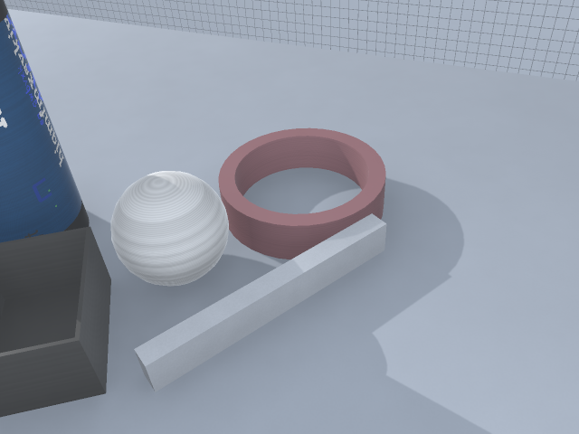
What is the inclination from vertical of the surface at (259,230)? 0°
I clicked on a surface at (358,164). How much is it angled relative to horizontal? 90°
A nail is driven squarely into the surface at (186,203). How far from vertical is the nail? 37°
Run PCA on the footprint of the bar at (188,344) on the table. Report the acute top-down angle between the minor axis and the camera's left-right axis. 56°
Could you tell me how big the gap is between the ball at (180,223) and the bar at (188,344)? 2.0 centimeters
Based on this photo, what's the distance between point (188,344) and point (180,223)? 5.2 centimeters
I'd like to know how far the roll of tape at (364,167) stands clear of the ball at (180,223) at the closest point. 0.7 centimeters
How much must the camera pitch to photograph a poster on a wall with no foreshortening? 40°
